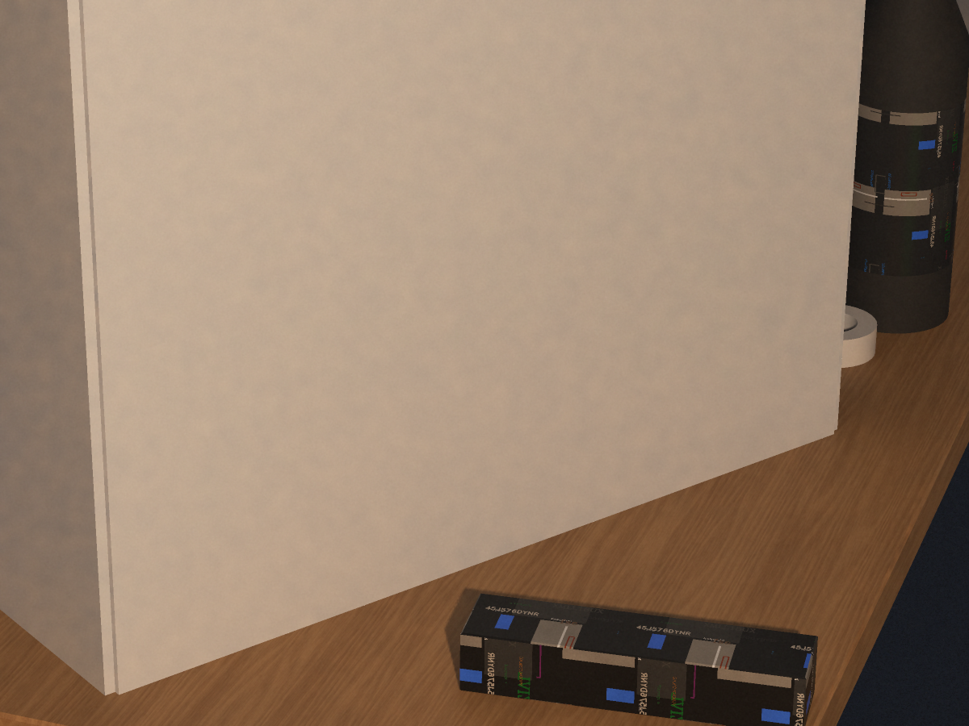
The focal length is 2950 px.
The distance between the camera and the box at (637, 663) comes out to 5 feet.
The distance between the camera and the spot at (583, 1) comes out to 5 feet.
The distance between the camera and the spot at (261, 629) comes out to 5 feet.
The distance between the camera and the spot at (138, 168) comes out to 5 feet.
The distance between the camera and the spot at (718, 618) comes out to 5 feet.
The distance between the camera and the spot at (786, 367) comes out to 6 feet.
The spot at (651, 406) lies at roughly 5 feet from the camera.
